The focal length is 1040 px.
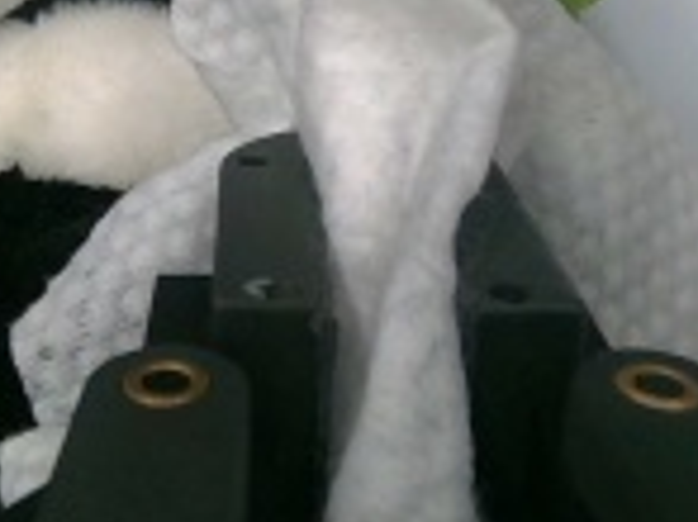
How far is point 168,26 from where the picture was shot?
133 mm

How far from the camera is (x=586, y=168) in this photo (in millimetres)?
107

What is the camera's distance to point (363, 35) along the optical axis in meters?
0.094

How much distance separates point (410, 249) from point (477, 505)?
0.82 inches

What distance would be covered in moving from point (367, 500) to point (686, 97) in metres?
0.216

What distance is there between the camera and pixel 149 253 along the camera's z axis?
3.84 inches

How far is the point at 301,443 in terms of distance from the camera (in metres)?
0.079

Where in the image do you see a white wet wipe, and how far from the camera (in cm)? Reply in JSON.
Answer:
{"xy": [382, 83], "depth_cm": 9.3}

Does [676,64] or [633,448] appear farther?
[676,64]

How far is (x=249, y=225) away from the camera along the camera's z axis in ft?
0.282

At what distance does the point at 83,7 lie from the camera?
0.137 metres

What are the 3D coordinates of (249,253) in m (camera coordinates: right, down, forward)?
(-0.008, -0.001, 0.082)

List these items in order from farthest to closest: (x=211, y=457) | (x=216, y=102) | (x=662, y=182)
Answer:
(x=216, y=102), (x=662, y=182), (x=211, y=457)

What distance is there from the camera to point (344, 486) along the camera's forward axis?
0.261 feet

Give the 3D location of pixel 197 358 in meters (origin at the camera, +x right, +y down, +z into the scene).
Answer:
(-0.011, 0.007, 0.073)
